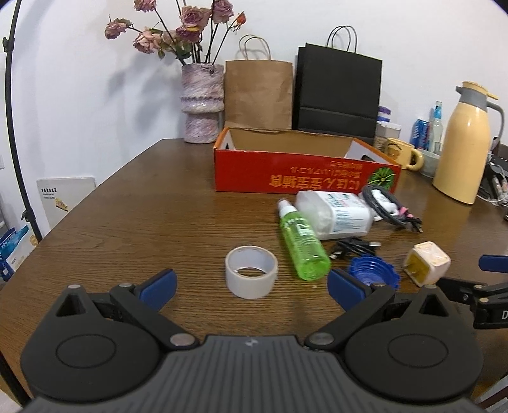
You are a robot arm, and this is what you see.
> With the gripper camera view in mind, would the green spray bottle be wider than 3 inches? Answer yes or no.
no
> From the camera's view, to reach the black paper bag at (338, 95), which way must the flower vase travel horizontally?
right
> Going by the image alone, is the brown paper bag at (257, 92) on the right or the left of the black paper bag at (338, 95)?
left
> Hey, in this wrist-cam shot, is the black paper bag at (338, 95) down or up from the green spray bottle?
up
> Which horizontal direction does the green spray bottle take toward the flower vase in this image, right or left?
left
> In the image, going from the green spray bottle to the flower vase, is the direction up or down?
up
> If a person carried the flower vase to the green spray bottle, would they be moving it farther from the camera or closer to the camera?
closer
